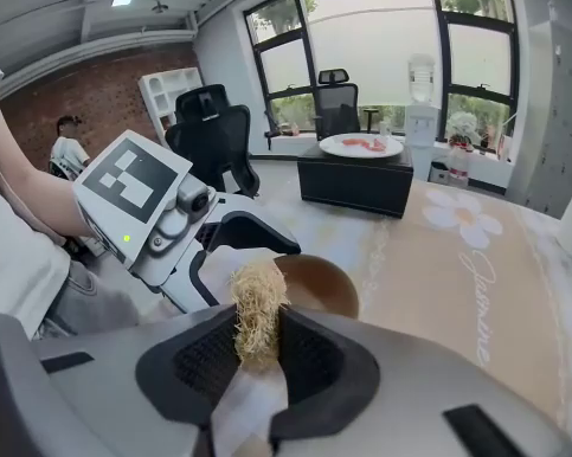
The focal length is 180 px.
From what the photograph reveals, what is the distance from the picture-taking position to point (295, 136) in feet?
8.33

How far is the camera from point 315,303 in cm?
19.8

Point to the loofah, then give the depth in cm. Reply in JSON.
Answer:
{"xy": [258, 311], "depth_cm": 9.2}

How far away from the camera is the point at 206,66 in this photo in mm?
2183

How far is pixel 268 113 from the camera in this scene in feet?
8.52

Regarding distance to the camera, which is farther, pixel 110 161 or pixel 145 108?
pixel 145 108

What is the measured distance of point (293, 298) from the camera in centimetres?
20.7

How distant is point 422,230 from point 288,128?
9.662ft

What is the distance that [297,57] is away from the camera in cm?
187.1

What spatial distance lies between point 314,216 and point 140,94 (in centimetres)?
314.7

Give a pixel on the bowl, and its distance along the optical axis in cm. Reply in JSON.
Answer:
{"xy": [325, 280], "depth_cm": 19.3}

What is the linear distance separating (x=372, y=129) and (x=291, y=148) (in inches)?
47.11

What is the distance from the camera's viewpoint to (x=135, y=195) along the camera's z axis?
0.09 metres

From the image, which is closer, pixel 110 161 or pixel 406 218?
pixel 110 161

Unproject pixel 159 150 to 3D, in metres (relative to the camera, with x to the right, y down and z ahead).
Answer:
(-0.098, -0.060, 0.111)

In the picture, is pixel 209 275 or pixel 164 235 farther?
pixel 209 275

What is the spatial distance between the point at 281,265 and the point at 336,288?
0.213 ft

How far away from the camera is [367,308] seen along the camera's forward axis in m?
0.19

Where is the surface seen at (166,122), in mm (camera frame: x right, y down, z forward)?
(-1755, -1583, 2052)
